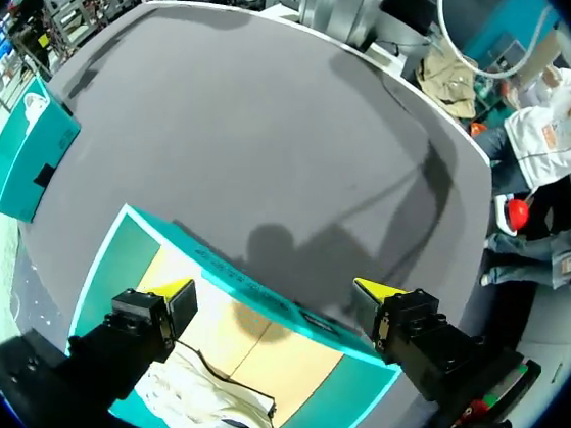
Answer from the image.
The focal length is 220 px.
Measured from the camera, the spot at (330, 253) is 13.5 in away.
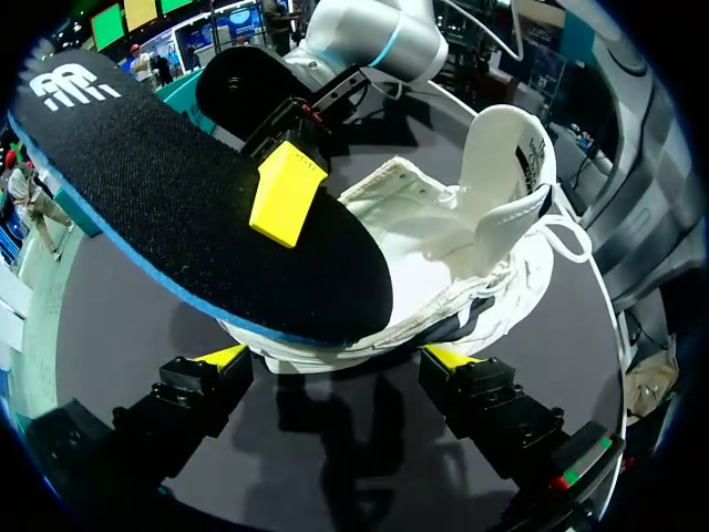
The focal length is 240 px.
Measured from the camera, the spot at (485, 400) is 2.3 in away.
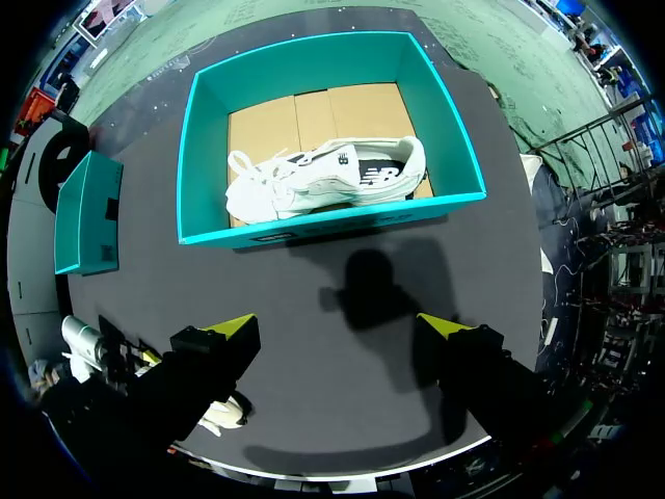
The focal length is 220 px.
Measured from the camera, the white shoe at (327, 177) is 9.2 in away.
